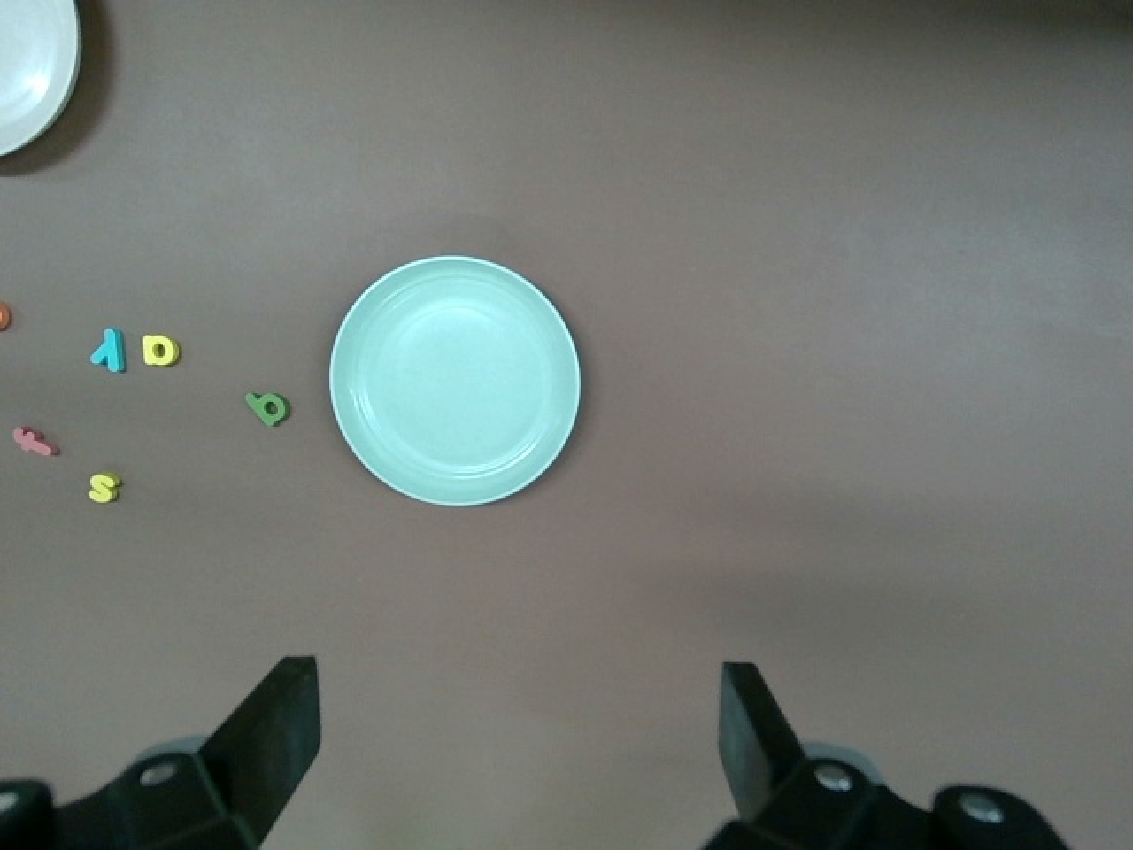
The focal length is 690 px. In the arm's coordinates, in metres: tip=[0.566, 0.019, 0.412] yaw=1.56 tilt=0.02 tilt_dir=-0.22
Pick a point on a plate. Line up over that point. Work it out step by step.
Plate: at (454, 358)
Where the gripper would land: (555, 433)
Gap right in the picture ≈ -0.082 m
Gap up in the picture ≈ 0.061 m
Picture right, in the arm's axes = (cos(yaw), sin(yaw)) = (cos(1.56), sin(1.56)) = (0.011, 1.000)
Picture up, in the arm's axes = (-sin(yaw), cos(yaw)) = (-1.000, 0.011)
Move = gap right · picture right + gap up · picture up = -0.082 · (0.011, 1.000) + 0.061 · (-1.000, 0.011) = (-0.062, -0.081) m
Goal = tip + move = (0.566, 0.019) + (-0.062, -0.081) = (0.504, -0.062) m
Length of the move = √((-0.062)² + (-0.081)²) = 0.102 m
Lined up before moving (within 0.02 m)? 0.102 ≥ 0.02, so no
